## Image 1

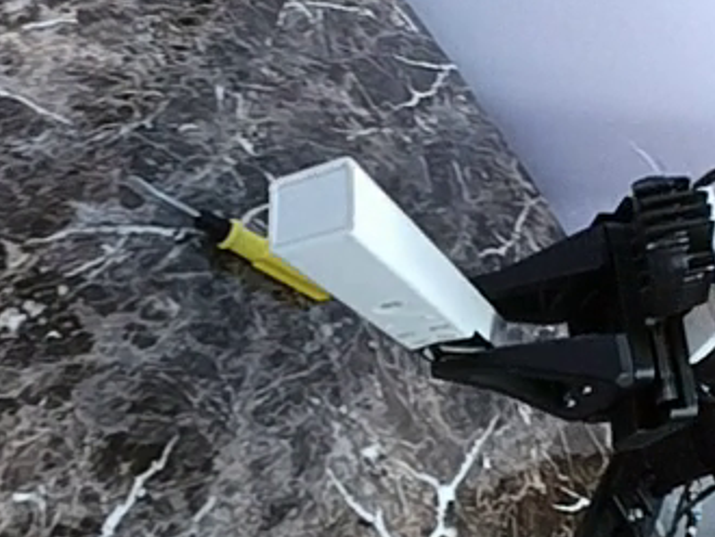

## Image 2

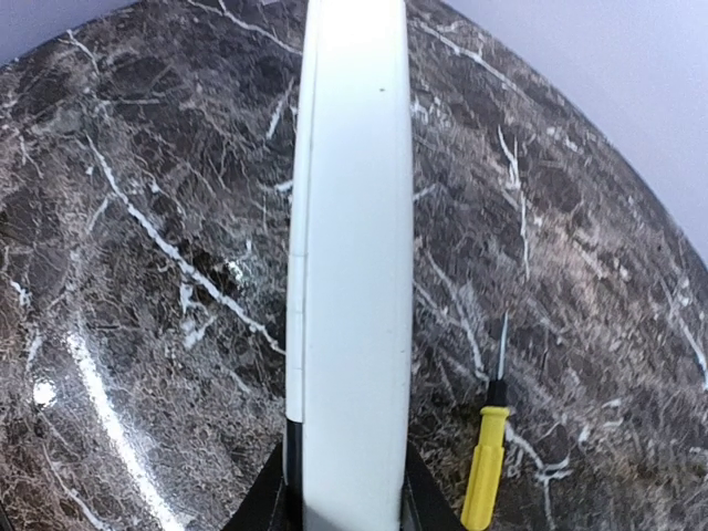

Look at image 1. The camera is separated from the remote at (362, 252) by 22 cm.
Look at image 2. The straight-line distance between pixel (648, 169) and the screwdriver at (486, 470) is 44 cm.
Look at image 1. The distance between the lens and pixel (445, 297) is 26 cm.
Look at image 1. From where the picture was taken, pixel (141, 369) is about 36 cm away.
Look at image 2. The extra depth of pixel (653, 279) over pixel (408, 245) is 23 cm.
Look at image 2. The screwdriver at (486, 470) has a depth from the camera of 20 cm.
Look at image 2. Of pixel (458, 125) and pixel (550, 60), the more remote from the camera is pixel (550, 60).
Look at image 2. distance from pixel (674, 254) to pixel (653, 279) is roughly 7 cm
